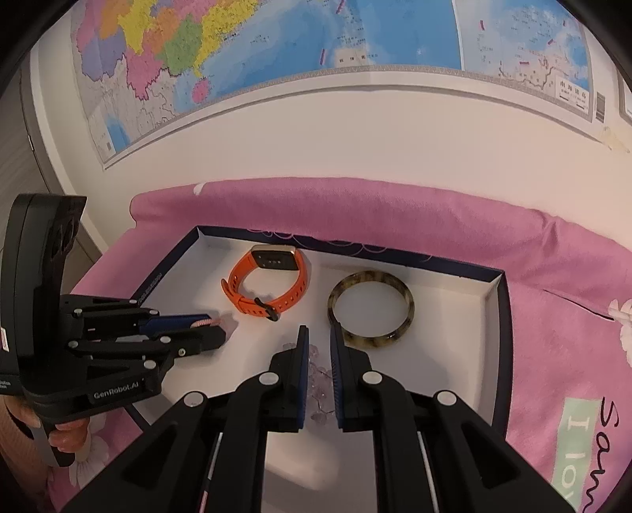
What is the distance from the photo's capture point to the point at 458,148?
16.4 centimetres

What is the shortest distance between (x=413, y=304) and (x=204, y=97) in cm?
31.5

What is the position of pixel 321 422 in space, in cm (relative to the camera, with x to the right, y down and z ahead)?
(0.3, 8.7, 12.2)

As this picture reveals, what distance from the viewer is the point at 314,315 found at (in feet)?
0.574

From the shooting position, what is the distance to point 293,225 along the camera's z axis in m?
0.273

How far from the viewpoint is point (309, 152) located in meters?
0.230

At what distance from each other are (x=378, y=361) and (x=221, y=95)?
307 mm

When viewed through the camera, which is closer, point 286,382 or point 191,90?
point 286,382

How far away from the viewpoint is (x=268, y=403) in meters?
0.068

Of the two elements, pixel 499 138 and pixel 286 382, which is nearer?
pixel 286 382

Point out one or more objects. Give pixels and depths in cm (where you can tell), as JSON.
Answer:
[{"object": "tortoiseshell bangle", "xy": [370, 307]}, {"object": "map", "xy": [277, 50]}, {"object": "orange watch", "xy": [268, 284], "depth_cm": 20.4}, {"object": "clear crystal bead bracelet", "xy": [320, 375]}, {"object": "small pink braided bracelet", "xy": [204, 322]}]

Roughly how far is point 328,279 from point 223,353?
0.329 ft

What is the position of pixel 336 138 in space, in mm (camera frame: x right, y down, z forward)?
(19, -130, 207)

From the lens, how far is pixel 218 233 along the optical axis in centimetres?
23.9

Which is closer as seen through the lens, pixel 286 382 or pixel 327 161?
pixel 286 382

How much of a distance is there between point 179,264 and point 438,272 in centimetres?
24.8

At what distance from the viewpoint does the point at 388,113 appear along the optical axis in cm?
17.0

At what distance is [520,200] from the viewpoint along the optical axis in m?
0.161
